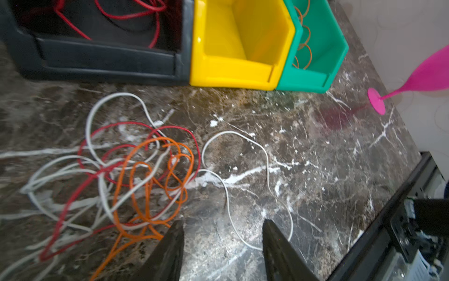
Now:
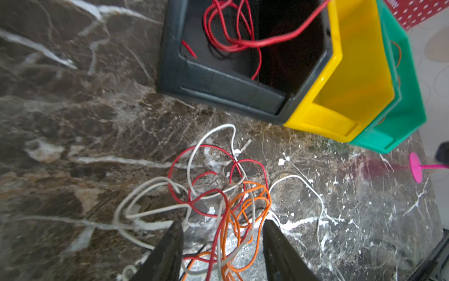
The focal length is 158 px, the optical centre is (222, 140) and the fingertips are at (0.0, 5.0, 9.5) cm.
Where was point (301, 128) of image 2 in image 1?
[214, 84]
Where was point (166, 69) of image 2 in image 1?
[17, 51]
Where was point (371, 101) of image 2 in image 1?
[279, 41]
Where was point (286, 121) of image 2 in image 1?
[189, 80]
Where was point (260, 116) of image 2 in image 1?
[159, 80]
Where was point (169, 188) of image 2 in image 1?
[82, 169]
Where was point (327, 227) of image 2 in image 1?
[279, 173]
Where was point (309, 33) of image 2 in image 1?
out of view
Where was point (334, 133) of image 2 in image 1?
[254, 81]
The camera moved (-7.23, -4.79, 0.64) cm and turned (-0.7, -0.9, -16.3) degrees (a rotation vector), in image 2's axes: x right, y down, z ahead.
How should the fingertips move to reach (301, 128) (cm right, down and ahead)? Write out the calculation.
Match in image 1: (214, 84)
Lens distortion: small
Corrected for the turn = (214, 84) rotated by (0.7, 0.9, 16.3) degrees = (233, 82)
Parallax in x = 233 - 301 = -68 px
Pixels from centre = 233 - 222 = 11 px
Depth = (focal length · move right - pixels from centre · move ahead) / parallax = (158 · (-7.23) - 11 · 0.64) / (-68) = (-1142.34 - 7.04) / (-68) = -1149.38 / (-68) = 16.9 cm
Right of the camera = (x - centre x) · depth / focal length = (301 - 222) · 16.9 / 158 = 8.4 cm
Down from the camera = (y - centre y) · depth / focal length = (128 - 140) · 16.9 / 158 = -1.3 cm
From the fingertips = (right, down, depth) - fingertips = (8.4, -1.3, 16.9) - (0.0, 5.0, 9.5) = (8.4, -6.3, 7.4) cm
Would closing now pinch that exact spot? no
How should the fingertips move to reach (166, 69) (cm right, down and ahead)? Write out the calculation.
Match in image 1: (17, 51)
Lens distortion: small
Corrected for the turn = (17, 51) rotated by (0.7, 0.9, 16.3) degrees = (55, -3)
Parallax in x = 55 - 166 = -111 px
Pixels from centre = 55 - 222 = -167 px
Depth = (focal length · move right - pixels from centre · move ahead) / parallax = (158 · (-7.23) - (-167) · 0.64) / (-111) = (-1142.34 - (-106.88)) / (-111) = -1035.46 / (-111) = 9.3 cm
Right of the camera ≈ -3.3 cm
Down from the camera ≈ -3.9 cm
From the fingertips = (right, down, depth) - fingertips = (-3.3, -3.9, 9.3) - (0.0, 5.0, 9.5) = (-3.3, -8.9, -0.2) cm
Would closing now pinch that exact spot? no
